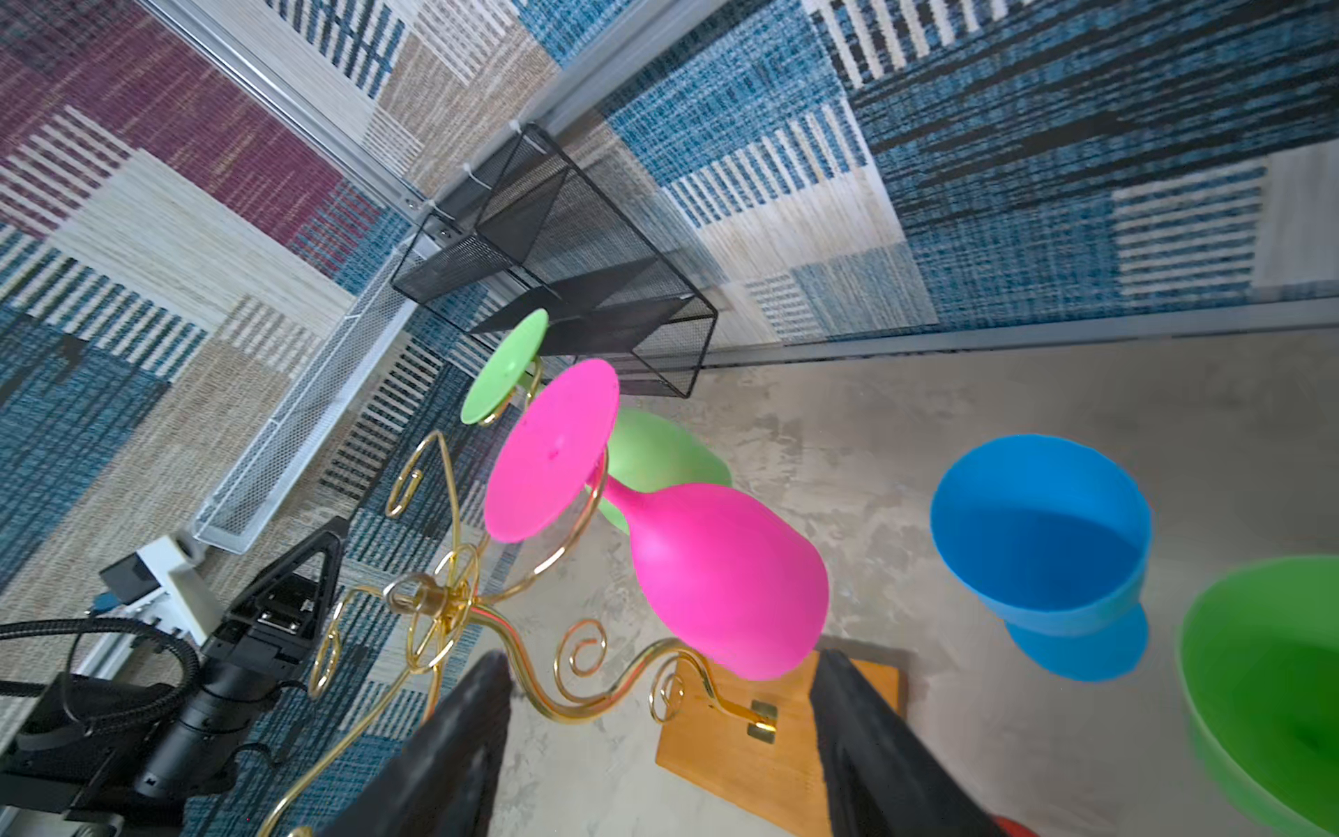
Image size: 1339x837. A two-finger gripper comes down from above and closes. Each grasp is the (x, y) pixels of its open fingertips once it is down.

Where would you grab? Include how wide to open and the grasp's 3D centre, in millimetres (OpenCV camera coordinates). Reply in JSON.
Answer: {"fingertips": [[969, 597], [1156, 563]], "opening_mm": 90, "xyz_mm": [228, 92, 273]}

